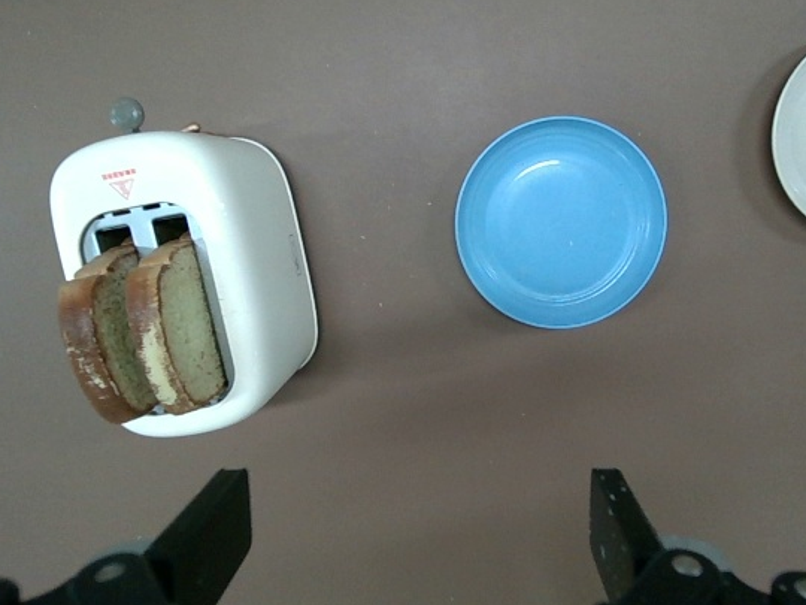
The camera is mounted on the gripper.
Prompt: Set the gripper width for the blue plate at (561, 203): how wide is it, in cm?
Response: 19.8 centimeters

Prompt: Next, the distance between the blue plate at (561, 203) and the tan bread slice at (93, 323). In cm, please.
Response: 39.4 centimeters

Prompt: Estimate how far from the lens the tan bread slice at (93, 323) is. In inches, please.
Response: 13.5 inches

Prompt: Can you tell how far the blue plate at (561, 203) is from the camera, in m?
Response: 0.557 meters

